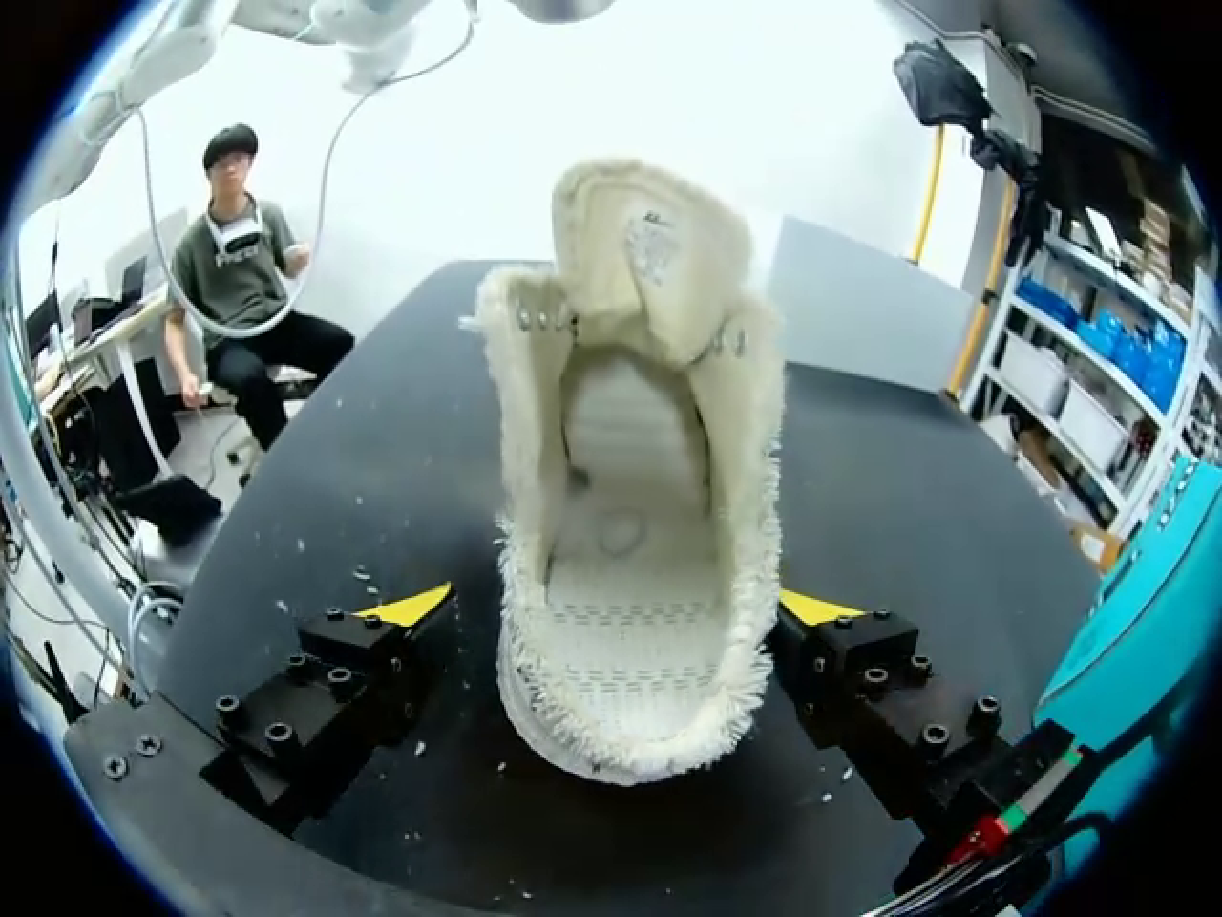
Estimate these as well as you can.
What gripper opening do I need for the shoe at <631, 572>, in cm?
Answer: Looks like 7.5 centimetres.
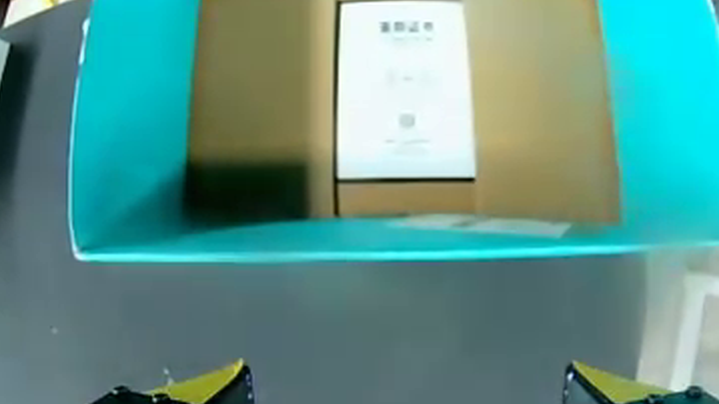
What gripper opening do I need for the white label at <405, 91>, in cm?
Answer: Looks like 11.2 centimetres.
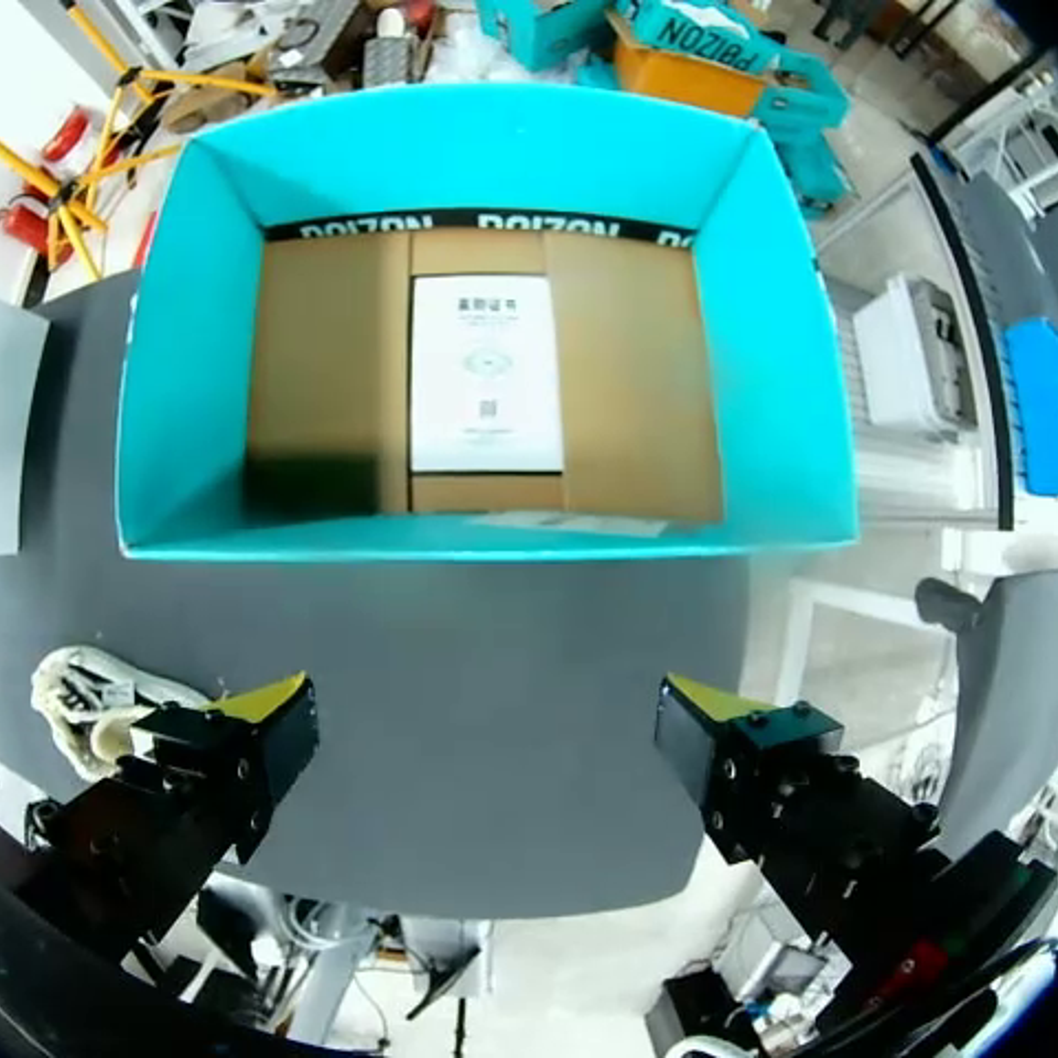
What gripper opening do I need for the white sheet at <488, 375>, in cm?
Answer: Looks like 11.0 centimetres.
